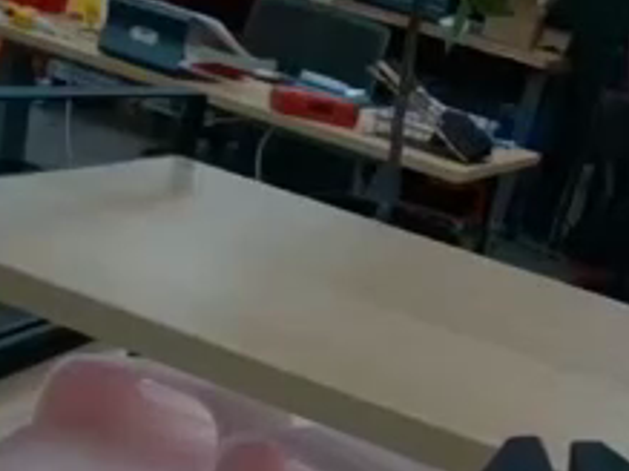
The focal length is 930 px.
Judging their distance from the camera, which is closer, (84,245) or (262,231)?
(84,245)

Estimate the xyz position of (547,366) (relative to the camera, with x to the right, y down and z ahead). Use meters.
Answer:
(0.076, 0.042, 0.293)

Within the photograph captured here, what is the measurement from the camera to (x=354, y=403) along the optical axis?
236 mm

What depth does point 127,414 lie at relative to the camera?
1.443 feet

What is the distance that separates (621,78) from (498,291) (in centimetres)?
470.1

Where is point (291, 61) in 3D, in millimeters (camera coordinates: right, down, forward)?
(-56, -533, 3014)

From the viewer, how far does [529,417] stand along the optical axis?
24.7cm

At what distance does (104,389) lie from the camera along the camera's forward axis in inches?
17.42

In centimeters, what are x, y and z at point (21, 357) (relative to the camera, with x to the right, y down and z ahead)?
(-16.1, 7.0, 55.1)

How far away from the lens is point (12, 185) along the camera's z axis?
0.365m

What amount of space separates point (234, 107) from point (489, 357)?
2.080 metres

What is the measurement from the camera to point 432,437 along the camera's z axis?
0.229 meters

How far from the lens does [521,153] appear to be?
2.568 m

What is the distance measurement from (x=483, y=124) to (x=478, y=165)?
252 mm

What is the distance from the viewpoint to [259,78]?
8.907 ft

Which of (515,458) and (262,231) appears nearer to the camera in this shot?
(515,458)

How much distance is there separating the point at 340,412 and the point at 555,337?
0.388ft

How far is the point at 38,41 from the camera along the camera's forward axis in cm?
257.0

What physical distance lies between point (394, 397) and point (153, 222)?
0.146 meters

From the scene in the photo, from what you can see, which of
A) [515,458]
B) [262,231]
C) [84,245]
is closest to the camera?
[515,458]

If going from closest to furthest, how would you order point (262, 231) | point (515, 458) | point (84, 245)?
point (515, 458), point (84, 245), point (262, 231)

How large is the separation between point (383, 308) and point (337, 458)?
0.365ft
